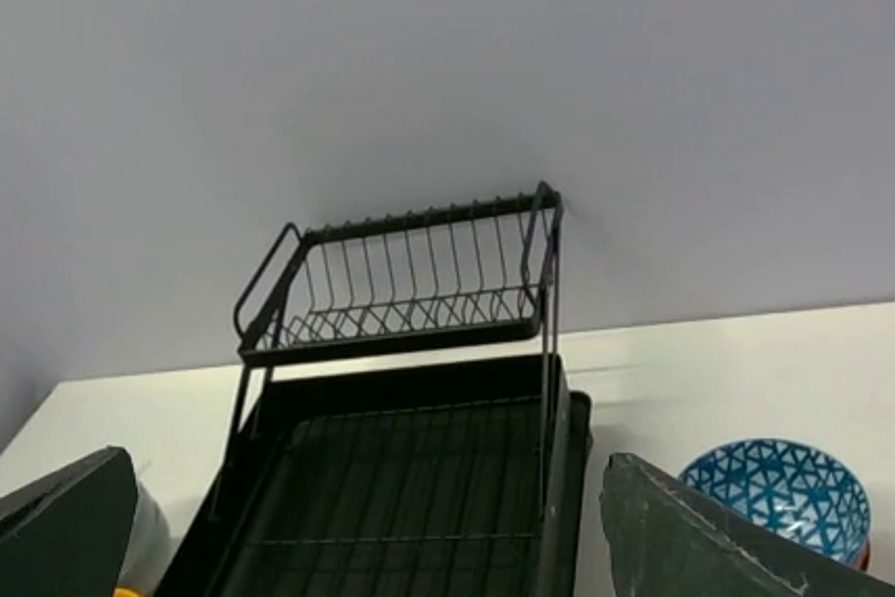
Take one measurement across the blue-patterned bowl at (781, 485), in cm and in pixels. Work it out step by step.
True span ~ 10.5 cm
Edges: (712, 448), (869, 527)
Span in the image = sqrt((869 - 712)**2 + (527 - 448)**2) = 176 px
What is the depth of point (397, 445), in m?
0.750
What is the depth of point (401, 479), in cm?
72.0
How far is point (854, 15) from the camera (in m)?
0.598
